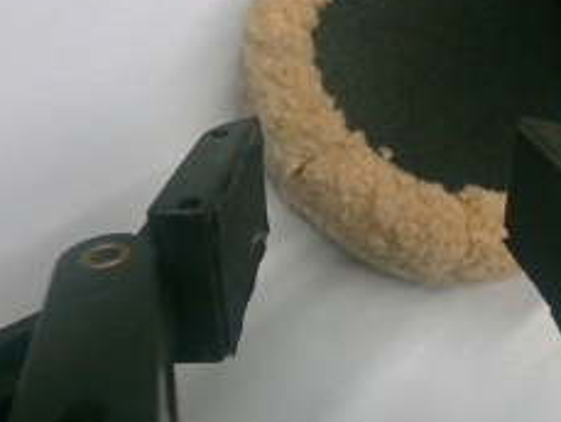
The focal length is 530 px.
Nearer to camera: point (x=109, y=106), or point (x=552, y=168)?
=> point (x=552, y=168)
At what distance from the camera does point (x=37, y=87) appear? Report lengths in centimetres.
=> 16.8 centimetres
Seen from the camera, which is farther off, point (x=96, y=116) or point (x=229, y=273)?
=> point (x=96, y=116)
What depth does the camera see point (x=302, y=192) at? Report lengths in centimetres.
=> 15.0 centimetres
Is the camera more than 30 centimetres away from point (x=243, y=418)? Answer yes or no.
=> no
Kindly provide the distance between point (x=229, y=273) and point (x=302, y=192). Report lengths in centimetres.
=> 7.2 centimetres
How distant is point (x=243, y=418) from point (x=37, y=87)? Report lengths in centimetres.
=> 11.3 centimetres
